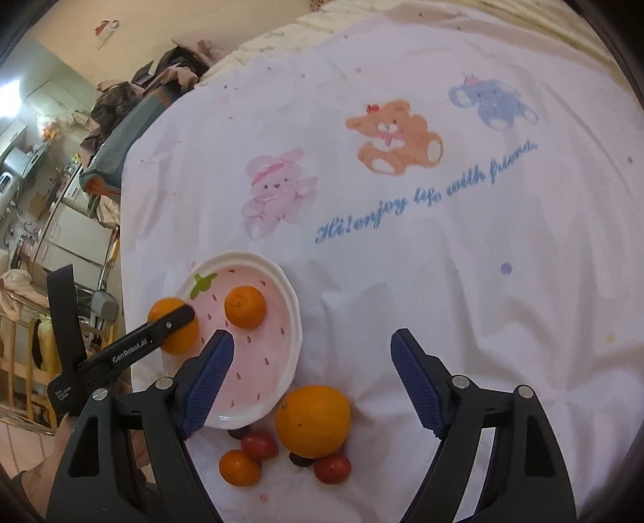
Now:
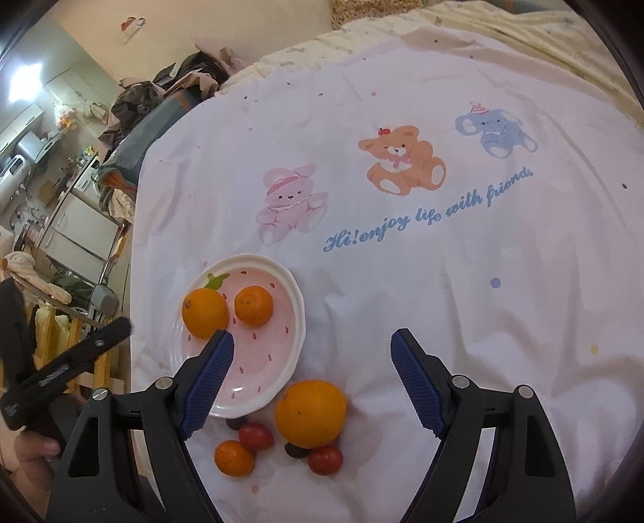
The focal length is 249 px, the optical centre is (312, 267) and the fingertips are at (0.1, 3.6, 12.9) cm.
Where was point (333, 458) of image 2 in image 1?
[339, 467]
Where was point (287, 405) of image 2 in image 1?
[287, 416]
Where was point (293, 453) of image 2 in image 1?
[298, 462]
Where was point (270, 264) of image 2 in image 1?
[259, 261]
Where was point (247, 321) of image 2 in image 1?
[239, 324]
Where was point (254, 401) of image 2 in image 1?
[254, 409]
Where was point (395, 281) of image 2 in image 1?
[395, 272]
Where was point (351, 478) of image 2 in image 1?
[361, 485]
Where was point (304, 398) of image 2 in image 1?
[305, 404]
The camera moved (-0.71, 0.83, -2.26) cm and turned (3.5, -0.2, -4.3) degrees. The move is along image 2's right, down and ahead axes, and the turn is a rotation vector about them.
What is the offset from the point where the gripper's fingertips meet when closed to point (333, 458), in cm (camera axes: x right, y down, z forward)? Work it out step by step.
In image 1: (339, 467)
Lens distortion: too large to triangulate
Depth by eye ≈ 15.7 cm
Right of the camera ≈ 1.7 cm
Down from the camera ≈ 15.5 cm
From the fingertips = (right, down, depth) − fingertips = (1.7, 15.5, 15.7) − (0.1, 3.6, 12.9) = (1.6, 11.9, 2.8) cm
If I closed now, would that point be between the fingertips? no
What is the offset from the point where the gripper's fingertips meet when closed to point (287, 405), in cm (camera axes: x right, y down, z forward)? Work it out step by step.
In image 1: (287, 416)
Lens distortion: too large to triangulate
Depth by eye ≈ 18.0 cm
Right of the camera ≈ -2.0 cm
Down from the camera ≈ 11.3 cm
From the fingertips = (right, down, depth) − fingertips = (-2.0, 11.3, 18.0) − (0.1, 3.6, 12.9) = (-2.1, 7.7, 5.1) cm
If I closed now, would that point be between the fingertips? no
